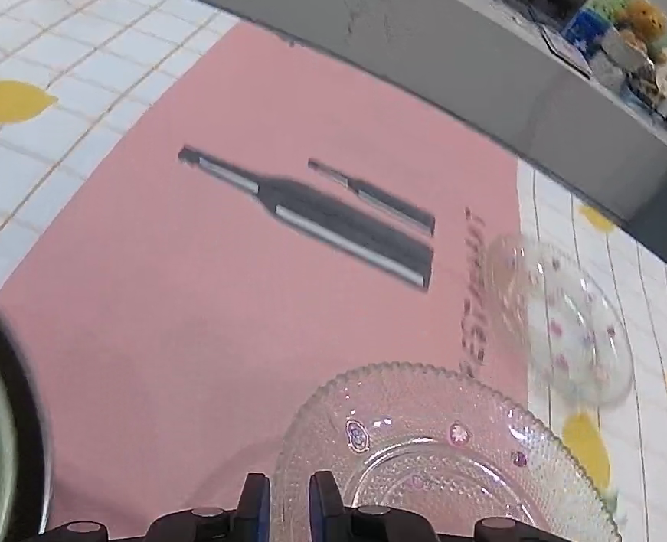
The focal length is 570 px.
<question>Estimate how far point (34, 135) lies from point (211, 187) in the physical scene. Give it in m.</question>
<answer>0.114</answer>
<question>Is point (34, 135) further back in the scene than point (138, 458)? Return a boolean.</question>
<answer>true</answer>
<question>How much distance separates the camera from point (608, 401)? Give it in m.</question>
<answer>0.374</answer>
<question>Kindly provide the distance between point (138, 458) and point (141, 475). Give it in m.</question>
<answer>0.007</answer>
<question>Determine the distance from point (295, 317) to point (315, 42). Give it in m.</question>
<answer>1.308</answer>
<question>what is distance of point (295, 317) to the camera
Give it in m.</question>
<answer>0.297</answer>
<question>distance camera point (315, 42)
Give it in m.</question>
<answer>1.440</answer>
